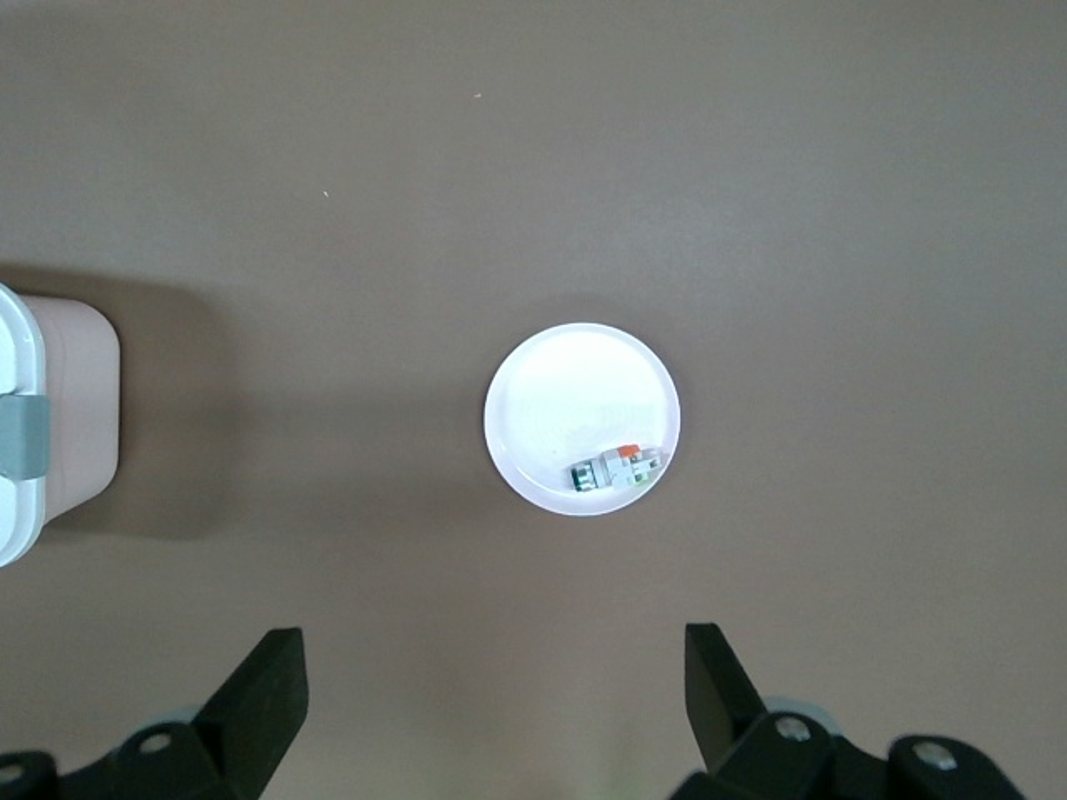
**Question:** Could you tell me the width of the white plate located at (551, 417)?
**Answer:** 18.5 centimetres.

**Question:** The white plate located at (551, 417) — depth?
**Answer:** 62.2 centimetres.

